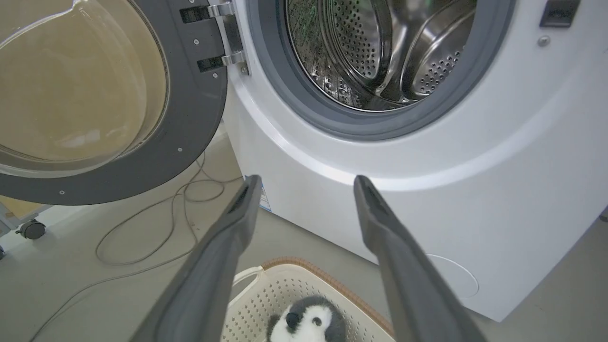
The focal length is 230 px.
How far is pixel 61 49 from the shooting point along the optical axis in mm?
278

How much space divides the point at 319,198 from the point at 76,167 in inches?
16.26

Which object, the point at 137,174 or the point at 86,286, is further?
the point at 86,286

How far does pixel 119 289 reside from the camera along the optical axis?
55.2cm

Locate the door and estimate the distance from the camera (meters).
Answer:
(190,119), 0.415 meters

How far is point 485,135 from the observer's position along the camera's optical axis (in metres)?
0.26

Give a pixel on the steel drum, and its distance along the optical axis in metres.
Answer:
(380, 52), 0.633 metres

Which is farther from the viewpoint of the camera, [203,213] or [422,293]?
[203,213]

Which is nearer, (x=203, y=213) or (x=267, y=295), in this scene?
(x=267, y=295)

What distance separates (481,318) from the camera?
40.9cm

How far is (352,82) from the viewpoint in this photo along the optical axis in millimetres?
713

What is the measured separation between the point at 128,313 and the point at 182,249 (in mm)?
177

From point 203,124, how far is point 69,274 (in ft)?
2.01

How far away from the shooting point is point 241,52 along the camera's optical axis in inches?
16.05

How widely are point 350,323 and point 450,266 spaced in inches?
7.26

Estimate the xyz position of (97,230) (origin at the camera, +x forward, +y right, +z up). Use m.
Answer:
(0.731, -0.666, -0.203)

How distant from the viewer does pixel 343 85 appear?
698mm

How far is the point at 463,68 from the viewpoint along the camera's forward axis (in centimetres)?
24.0

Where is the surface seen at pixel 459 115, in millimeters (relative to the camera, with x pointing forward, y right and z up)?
(267, 181, 61)
